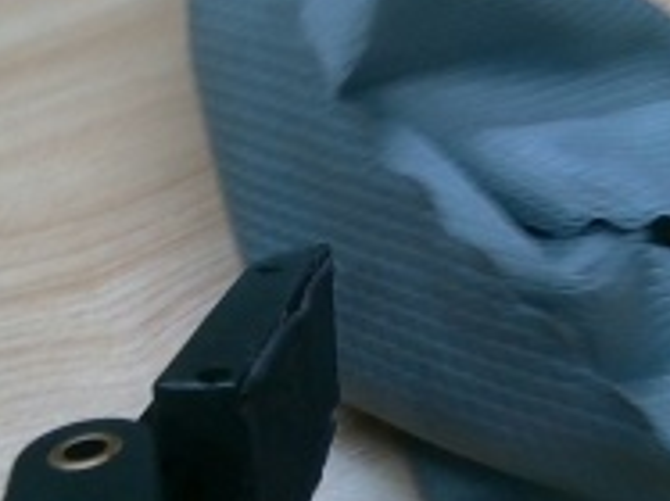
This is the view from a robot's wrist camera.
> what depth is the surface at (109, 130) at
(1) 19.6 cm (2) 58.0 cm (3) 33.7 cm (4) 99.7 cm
(1) 19.6 cm
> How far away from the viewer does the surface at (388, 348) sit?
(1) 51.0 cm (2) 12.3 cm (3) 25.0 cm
(2) 12.3 cm
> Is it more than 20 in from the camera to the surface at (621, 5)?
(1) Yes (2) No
(2) No
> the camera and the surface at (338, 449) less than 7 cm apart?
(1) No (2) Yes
(1) No
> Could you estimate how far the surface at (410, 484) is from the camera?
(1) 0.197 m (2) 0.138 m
(2) 0.138 m
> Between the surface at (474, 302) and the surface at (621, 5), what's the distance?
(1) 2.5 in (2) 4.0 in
(2) 4.0 in
